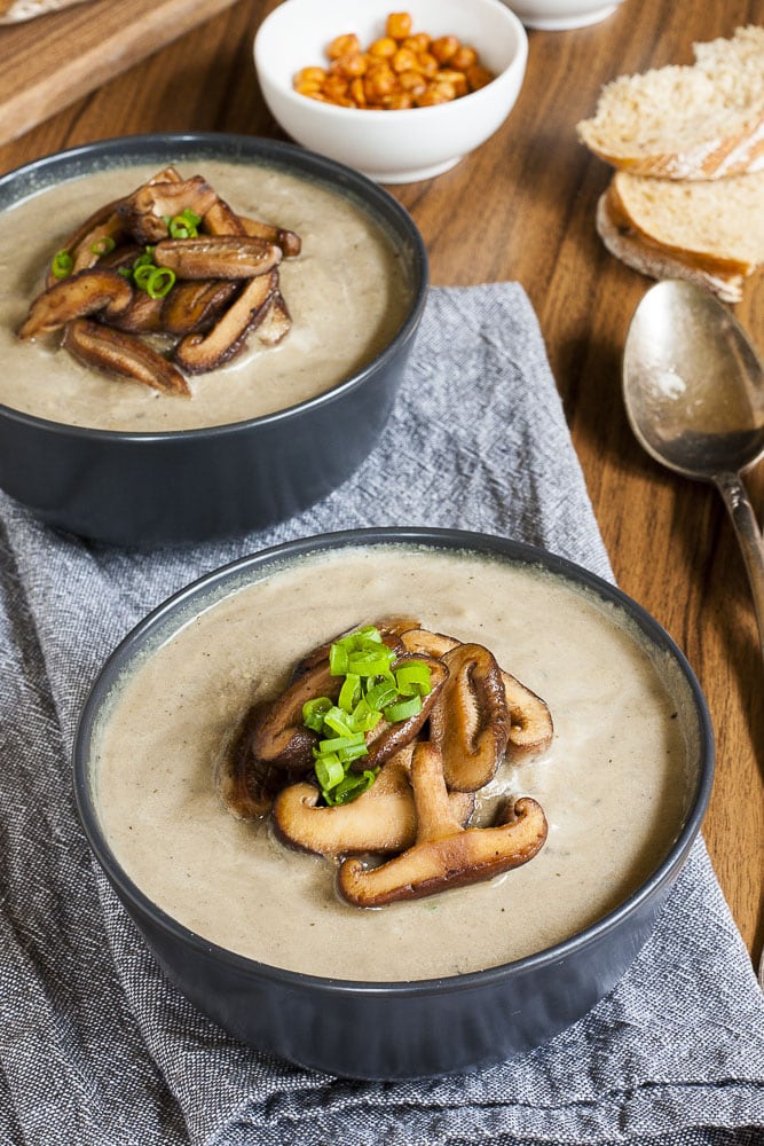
- the sliced shiitake mushroom seen at x=443, y=844 depth value (meters): 0.46
- the spot at x=489, y=780 depth value (meters): 0.48
- the sliced bread seen at x=659, y=254 depth value (meters): 0.76
- the dark gray ceramic bowl seen at x=395, y=1006 depth value (meters): 0.44
